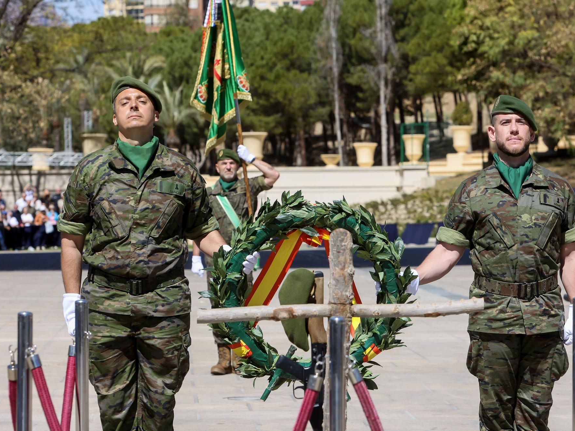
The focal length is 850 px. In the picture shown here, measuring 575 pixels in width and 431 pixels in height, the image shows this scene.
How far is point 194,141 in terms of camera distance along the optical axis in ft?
162

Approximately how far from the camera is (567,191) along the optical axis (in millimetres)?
4499

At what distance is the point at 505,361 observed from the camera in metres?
4.31

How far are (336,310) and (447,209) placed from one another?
0.85m

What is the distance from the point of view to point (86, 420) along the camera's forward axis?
161 inches

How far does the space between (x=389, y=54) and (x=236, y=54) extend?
40.4 meters

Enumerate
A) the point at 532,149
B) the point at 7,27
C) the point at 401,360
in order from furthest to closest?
the point at 532,149
the point at 7,27
the point at 401,360

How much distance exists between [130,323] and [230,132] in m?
43.8

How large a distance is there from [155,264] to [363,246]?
1093mm

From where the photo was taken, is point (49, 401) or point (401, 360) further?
point (401, 360)

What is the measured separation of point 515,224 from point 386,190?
28548 millimetres

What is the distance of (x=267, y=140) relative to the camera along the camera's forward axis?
203 feet

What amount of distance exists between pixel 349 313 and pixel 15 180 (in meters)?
30.5

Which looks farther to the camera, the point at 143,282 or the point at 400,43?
the point at 400,43

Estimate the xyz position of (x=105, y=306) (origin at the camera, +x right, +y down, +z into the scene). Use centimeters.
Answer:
(-91, 46, 430)

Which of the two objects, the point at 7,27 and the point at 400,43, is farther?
the point at 400,43

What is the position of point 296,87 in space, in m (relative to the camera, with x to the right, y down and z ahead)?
(0.49, -7.19, 47.87)

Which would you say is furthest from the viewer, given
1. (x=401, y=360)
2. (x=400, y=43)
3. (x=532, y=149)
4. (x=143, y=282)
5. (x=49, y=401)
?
(x=400, y=43)

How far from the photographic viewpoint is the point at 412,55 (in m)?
46.6

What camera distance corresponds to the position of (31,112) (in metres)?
28.1

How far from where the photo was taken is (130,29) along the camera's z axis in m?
72.0

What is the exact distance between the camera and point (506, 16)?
93.2 feet

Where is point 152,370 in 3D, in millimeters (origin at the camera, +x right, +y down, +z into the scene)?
(-687, 789, 4330)
